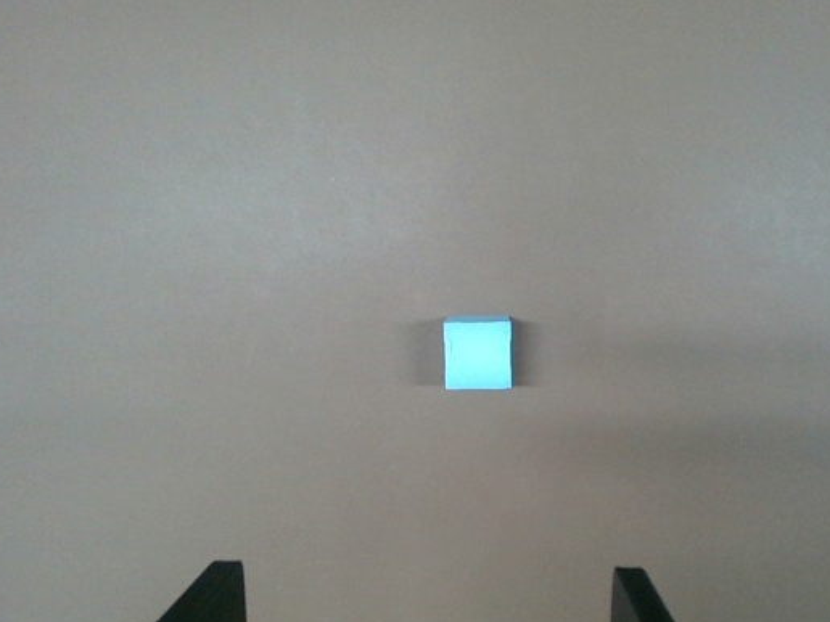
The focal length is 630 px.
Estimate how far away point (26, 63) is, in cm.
58.7
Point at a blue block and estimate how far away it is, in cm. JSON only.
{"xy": [480, 364], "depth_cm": 56.1}
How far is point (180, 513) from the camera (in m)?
0.646
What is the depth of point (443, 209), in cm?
59.3
